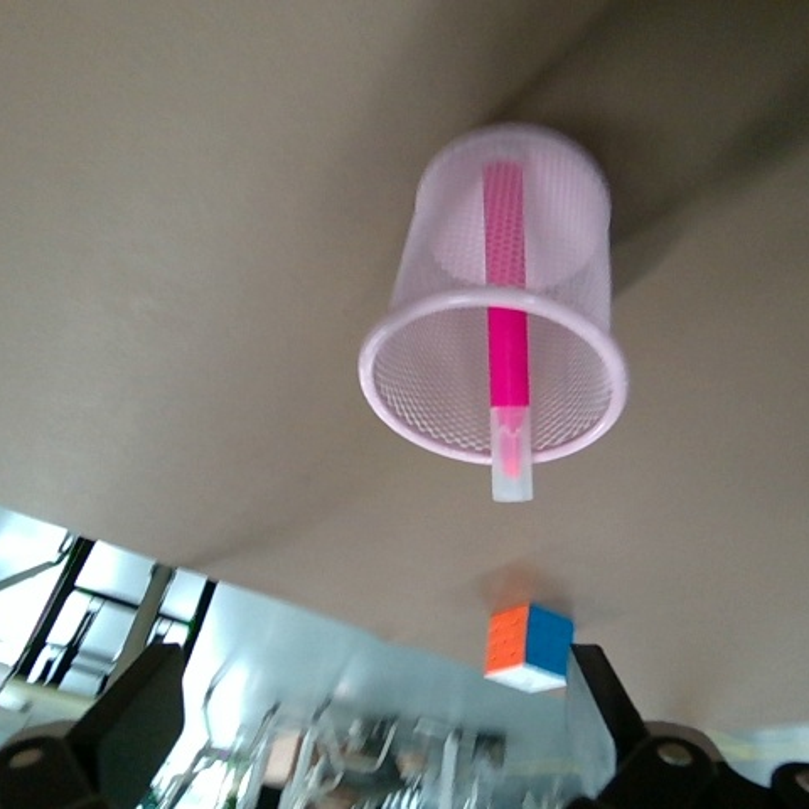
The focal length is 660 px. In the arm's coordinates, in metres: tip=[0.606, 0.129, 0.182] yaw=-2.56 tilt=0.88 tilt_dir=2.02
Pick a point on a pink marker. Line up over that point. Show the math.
Pink marker: pixel (506, 322)
Spot straight below the gripper: (463, 201)
Gap right in the picture ≈ 0.023 m
Gap up in the picture ≈ 0.000 m
Picture right, in the arm's axes = (cos(yaw), sin(yaw)) = (cos(-2.56), sin(-2.56)) = (-0.836, -0.549)
Picture up, in the arm's axes = (-sin(yaw), cos(yaw)) = (0.549, -0.836)
Move = gap right * picture right + gap up * picture up = 0.023 * (-0.836, -0.549) + 0.000 * (0.549, -0.836) = (-0.019, -0.013) m
Goal = tip + move = (0.606, 0.129) + (-0.019, -0.013) = (0.587, 0.116) m
Distance to move = sqrt((-0.019)^2 + (-0.013)^2) = 0.023 m
Lined up before the move (within 0.02 m)? 0.023 >= 0.02, so no
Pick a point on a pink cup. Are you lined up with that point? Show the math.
Pink cup: pixel (430, 272)
Spot straight below the gripper: (463, 201)
Gap right in the picture ≈ -0.003 m
Gap up in the picture ≈ 0.030 m (as if seen from straight overhead; perspective puts the point's pixel below the landing spot)
Picture right, in the arm's axes = (cos(yaw), sin(yaw)) = (cos(-2.56), sin(-2.56)) = (-0.836, -0.549)
Picture up, in the arm's axes = (-sin(yaw), cos(yaw)) = (0.549, -0.836)
Move = gap right * picture right + gap up * picture up = -0.003 * (-0.836, -0.549) + 0.030 * (0.549, -0.836) = (0.019, -0.023) m
Goal = tip + move = (0.606, 0.129) + (0.019, -0.023) = (0.625, 0.106) m
Distance to move = sqrt(0.019^2 + (-0.023)^2) = 0.030 m
Lined up (within 0.02 m)? 0.030 >= 0.02, so no
